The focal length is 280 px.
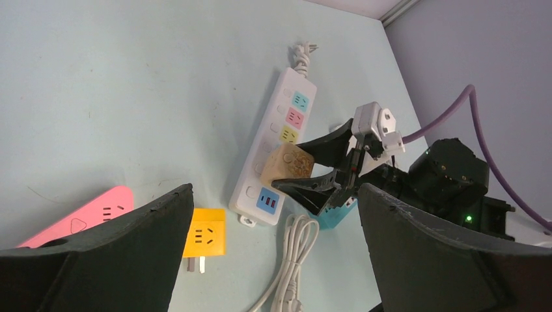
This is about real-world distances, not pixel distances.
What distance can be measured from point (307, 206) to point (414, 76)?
678 millimetres

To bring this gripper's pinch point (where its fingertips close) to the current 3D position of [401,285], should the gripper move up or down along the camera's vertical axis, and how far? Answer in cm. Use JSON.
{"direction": "down", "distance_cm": 2.7}

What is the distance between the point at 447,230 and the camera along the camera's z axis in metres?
0.084

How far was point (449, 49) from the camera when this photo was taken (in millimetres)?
770

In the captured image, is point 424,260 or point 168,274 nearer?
point 424,260

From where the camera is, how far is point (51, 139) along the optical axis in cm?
33.8

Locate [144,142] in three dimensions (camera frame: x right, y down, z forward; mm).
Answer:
(-189, -20, 394)

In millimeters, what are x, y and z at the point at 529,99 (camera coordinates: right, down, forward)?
(589, -134, 649)

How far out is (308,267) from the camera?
0.479 metres

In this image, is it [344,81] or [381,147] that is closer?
[381,147]

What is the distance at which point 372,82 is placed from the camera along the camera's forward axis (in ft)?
2.447

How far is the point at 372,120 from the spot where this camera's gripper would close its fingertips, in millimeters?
179

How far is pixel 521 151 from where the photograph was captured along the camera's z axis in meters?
0.675

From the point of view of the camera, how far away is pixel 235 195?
0.424 metres

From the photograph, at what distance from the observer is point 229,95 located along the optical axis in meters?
0.494

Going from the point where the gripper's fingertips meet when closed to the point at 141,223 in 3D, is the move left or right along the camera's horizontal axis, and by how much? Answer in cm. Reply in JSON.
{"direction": "left", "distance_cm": 4.4}

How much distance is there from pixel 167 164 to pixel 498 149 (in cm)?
78.7

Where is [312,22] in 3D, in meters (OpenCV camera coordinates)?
(0.083, -0.328, 0.682)

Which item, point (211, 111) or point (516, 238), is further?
point (211, 111)

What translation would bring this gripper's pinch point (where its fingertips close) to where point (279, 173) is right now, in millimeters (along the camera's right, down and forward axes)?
(4, 4, 238)

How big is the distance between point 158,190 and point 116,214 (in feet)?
0.228

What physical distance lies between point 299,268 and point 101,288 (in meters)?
0.411

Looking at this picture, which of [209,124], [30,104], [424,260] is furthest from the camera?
[209,124]

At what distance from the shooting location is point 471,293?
0.207 ft

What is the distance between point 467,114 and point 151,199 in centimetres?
80.0

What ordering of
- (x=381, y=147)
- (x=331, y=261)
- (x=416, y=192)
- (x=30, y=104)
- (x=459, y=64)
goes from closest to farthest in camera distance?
(x=381, y=147) → (x=416, y=192) → (x=30, y=104) → (x=331, y=261) → (x=459, y=64)

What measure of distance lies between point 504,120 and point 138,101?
82.1 centimetres
